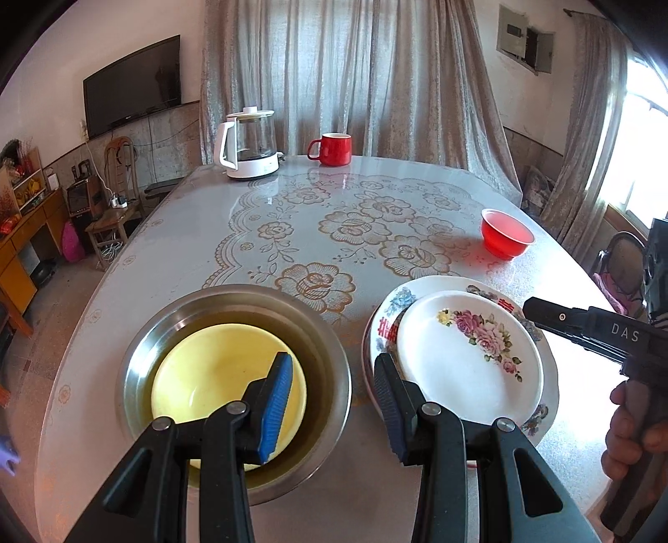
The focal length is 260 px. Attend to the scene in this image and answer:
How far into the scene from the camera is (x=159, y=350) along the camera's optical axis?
0.18 m

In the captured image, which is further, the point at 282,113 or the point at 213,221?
the point at 282,113

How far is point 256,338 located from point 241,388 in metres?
0.05

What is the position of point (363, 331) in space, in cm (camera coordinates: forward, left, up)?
(25.5, -3.1, -4.0)

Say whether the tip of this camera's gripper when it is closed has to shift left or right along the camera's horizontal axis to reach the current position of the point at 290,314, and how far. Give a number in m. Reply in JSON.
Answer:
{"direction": "left", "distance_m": 0.033}

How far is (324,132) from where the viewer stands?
1.53 metres

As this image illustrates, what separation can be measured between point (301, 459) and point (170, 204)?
1.878 feet

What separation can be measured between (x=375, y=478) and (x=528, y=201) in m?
2.82

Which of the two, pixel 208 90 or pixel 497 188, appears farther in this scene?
pixel 497 188

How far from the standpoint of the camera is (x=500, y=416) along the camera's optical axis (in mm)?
165

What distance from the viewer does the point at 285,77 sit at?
1.22 meters

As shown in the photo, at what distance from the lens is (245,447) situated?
0.204 feet

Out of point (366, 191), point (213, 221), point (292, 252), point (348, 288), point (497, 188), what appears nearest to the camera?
point (348, 288)

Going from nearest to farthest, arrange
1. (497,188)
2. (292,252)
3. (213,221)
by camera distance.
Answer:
(292,252), (213,221), (497,188)

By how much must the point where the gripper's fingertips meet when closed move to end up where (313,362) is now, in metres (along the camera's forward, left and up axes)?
(0.053, 0.014, -0.017)

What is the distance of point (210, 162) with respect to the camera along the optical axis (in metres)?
1.56

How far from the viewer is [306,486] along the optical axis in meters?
0.15

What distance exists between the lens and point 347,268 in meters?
0.33

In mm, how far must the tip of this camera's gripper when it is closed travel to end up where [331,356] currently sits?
44

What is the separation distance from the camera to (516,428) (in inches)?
2.30

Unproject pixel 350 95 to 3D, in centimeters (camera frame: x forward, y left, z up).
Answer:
(136.8, -12.5, 133.2)

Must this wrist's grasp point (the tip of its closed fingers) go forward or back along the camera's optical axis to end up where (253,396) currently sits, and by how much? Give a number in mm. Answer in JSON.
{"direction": "back", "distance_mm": 45}

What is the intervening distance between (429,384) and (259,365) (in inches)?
5.75

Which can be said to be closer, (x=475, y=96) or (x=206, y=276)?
(x=206, y=276)

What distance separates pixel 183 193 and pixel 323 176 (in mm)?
347

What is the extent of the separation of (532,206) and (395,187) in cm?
235.1

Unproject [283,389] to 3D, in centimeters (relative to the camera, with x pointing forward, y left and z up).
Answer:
(9.6, 1.9, -3.9)
